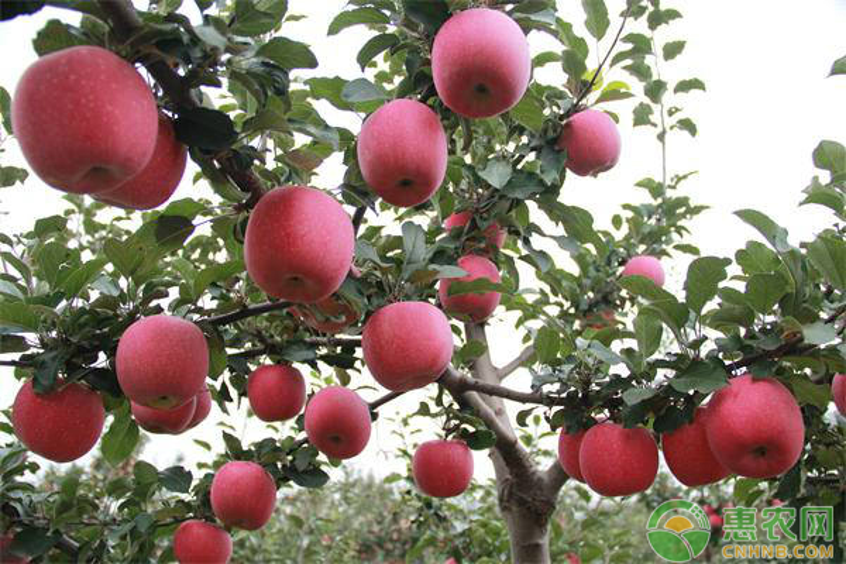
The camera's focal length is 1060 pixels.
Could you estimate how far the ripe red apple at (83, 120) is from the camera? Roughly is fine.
Approximately 61 centimeters.
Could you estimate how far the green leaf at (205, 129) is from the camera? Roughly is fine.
Approximately 68 centimeters.
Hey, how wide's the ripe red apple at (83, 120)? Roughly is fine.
Approximately 9 centimeters.
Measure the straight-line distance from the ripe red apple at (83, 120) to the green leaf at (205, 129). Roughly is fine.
Approximately 9 centimeters.
